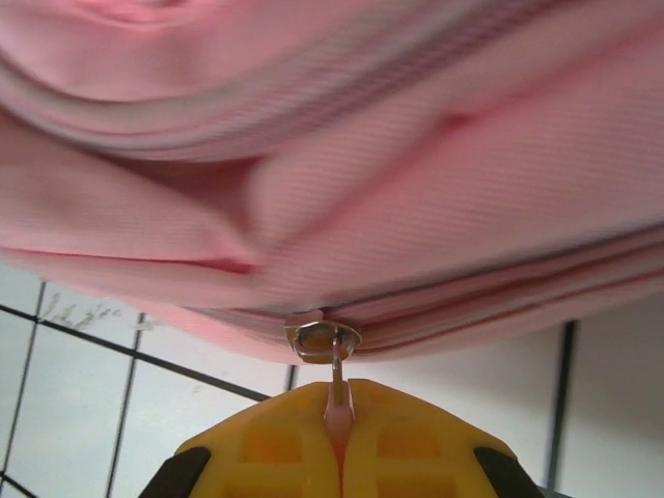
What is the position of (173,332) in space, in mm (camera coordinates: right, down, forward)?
(-81, 40, 209)

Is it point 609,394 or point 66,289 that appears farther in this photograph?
point 66,289

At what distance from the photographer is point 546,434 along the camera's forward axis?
0.426 feet

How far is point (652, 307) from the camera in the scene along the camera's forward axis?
0.122 metres

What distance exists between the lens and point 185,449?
2.50 inches

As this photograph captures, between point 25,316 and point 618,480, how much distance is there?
12.97 inches

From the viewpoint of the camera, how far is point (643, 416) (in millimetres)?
119

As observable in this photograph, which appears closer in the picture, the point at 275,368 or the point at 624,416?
the point at 624,416

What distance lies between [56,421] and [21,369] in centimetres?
5.2

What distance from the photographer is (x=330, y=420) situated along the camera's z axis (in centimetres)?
7.1

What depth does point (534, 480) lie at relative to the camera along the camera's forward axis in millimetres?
129

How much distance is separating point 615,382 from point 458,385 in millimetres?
47

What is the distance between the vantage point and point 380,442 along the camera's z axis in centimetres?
6.8

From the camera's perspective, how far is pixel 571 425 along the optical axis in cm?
12.7

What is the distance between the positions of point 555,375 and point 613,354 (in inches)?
0.70

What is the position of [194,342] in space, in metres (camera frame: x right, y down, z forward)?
(-0.068, 0.044, 0.201)

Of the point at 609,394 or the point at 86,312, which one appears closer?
the point at 609,394
